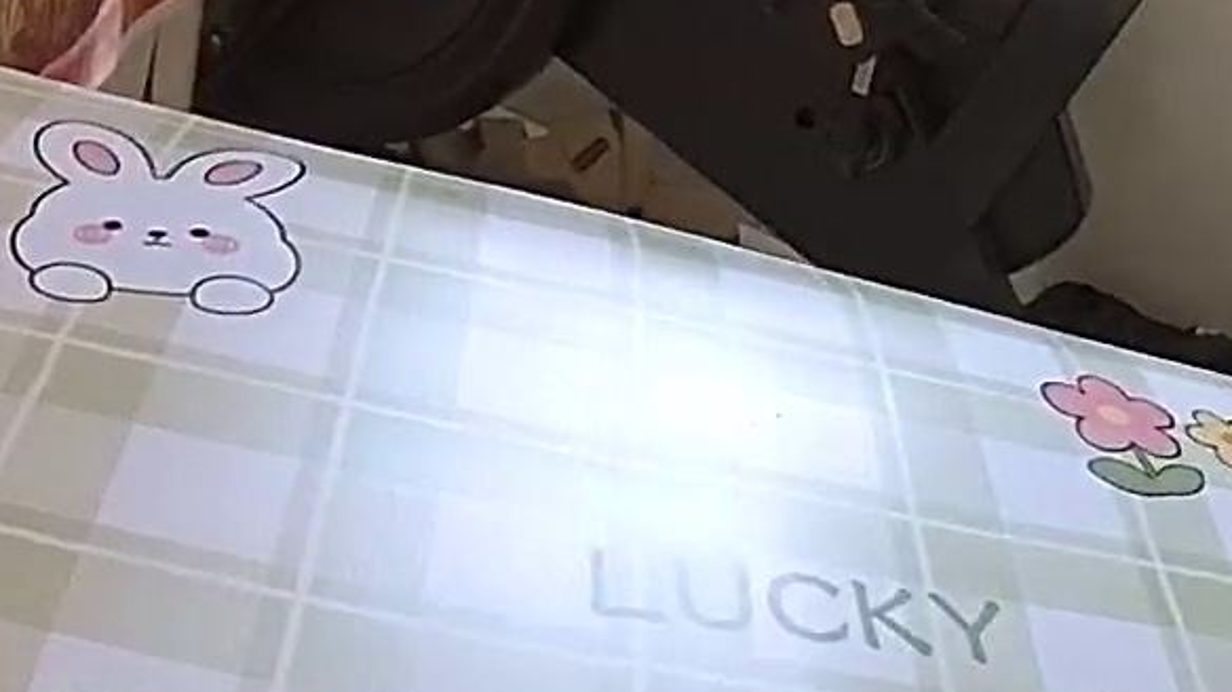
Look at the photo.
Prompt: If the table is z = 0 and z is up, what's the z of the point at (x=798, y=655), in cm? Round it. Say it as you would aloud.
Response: zero centimetres

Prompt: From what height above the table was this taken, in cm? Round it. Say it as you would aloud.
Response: twenty-one centimetres

